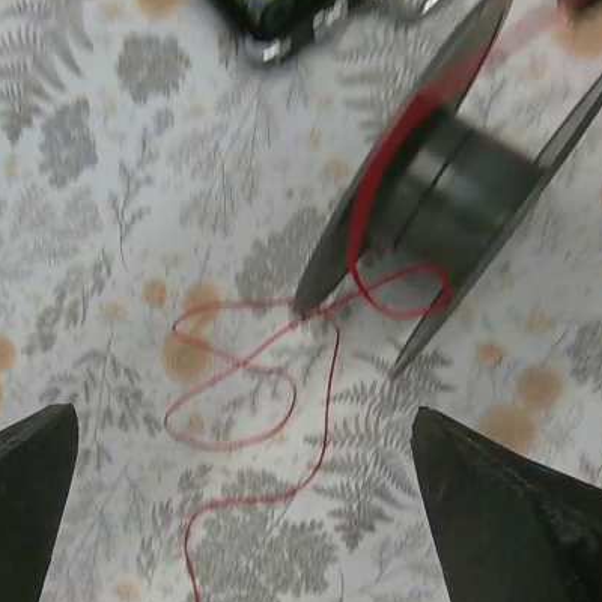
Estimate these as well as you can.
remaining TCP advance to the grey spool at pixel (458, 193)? 0.162 meters.
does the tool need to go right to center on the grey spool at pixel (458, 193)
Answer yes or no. Yes.
